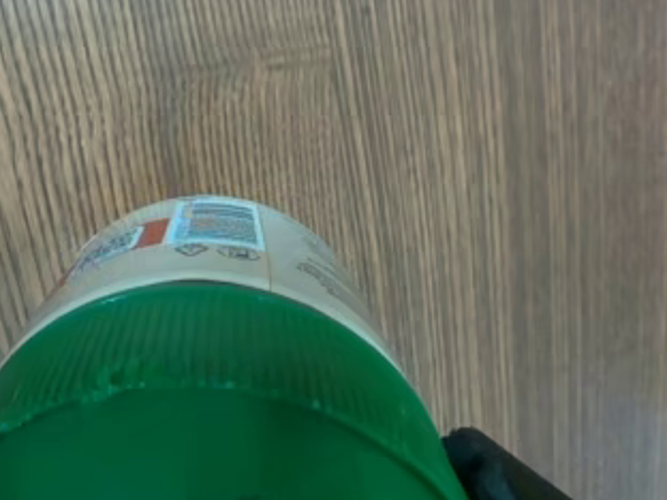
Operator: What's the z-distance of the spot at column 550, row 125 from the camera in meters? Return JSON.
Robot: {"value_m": 0.224}
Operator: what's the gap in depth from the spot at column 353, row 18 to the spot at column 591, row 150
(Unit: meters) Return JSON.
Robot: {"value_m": 0.043}
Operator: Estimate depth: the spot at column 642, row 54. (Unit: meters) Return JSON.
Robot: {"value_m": 0.230}
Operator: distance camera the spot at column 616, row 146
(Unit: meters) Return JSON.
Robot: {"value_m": 0.236}
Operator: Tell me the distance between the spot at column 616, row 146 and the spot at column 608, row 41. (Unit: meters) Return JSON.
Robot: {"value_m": 0.033}
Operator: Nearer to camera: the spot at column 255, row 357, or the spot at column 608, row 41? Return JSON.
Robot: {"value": "spot at column 255, row 357"}
